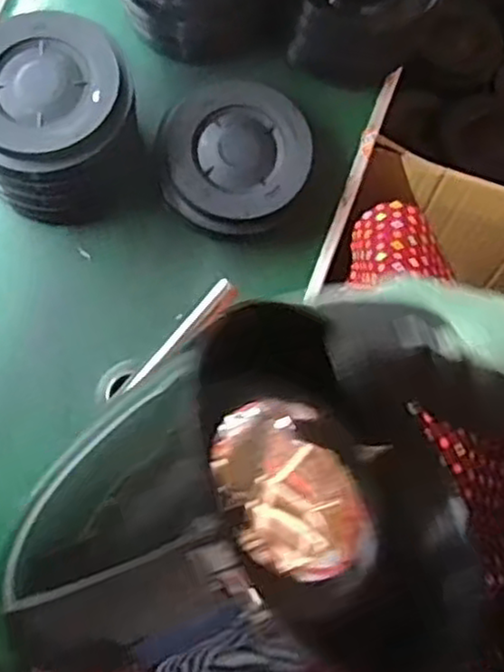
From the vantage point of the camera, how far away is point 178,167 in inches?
20.28

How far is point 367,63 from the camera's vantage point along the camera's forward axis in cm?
58.4

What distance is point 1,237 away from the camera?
546mm

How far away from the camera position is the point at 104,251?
551 mm

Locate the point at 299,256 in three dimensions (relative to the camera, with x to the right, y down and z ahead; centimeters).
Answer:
(3.5, -6.4, 56.0)

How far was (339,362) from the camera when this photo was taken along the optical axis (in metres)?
0.256

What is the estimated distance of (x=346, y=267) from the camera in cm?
57.6

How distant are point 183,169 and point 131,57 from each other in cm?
13.4

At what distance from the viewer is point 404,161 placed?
62.5cm

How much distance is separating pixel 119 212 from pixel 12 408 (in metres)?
0.170

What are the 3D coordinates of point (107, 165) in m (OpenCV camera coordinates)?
(-0.115, -0.136, 0.547)

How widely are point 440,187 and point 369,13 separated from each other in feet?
0.523

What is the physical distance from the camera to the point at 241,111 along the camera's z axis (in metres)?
0.537

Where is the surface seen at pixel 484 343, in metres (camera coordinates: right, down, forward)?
(0.088, 0.001, 0.293)

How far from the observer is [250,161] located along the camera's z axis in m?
0.534
